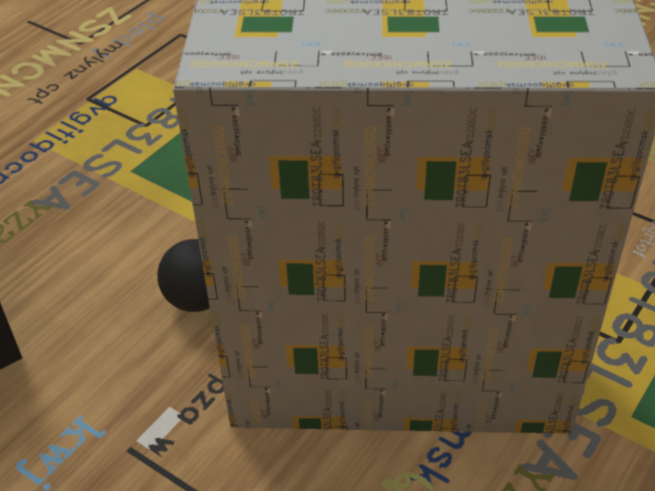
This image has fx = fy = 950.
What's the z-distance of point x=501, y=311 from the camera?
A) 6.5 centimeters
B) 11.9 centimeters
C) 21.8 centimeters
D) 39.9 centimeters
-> D
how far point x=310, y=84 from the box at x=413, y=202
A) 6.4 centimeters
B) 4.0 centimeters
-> A
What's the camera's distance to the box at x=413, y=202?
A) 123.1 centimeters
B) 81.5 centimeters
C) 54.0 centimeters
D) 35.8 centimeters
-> D
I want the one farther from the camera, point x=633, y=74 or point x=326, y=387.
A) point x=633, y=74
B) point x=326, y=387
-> B
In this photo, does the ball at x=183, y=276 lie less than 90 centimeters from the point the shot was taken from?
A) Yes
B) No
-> A
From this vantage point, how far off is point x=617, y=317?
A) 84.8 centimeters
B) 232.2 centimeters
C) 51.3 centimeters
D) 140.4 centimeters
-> C
